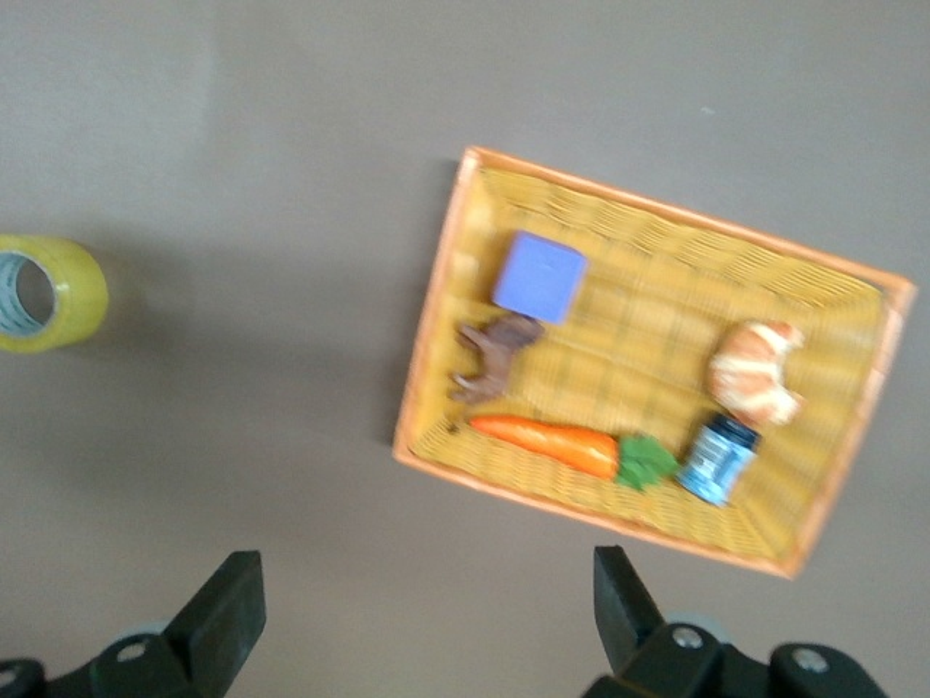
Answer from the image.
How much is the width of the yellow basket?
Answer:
39.9 centimeters.
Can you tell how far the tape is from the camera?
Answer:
49.7 centimeters.
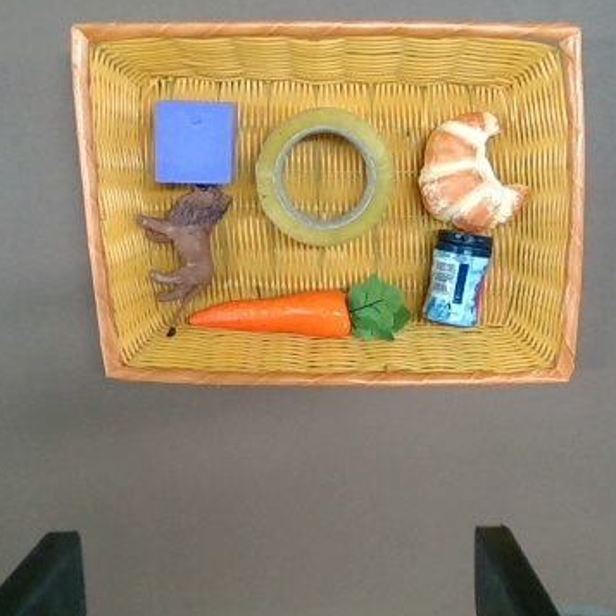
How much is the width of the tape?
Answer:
11.4 centimeters.
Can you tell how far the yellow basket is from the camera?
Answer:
55.9 centimeters.
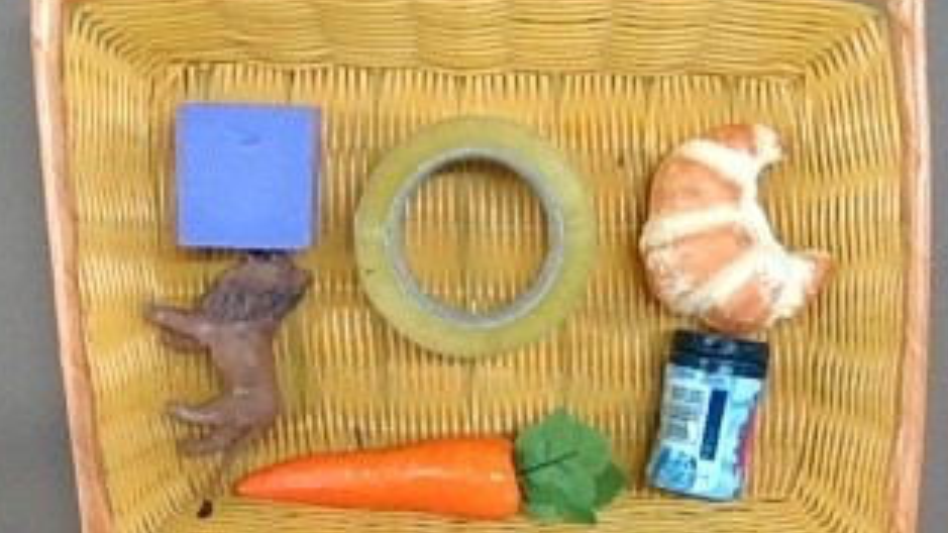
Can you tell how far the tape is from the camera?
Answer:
55.4 centimeters.
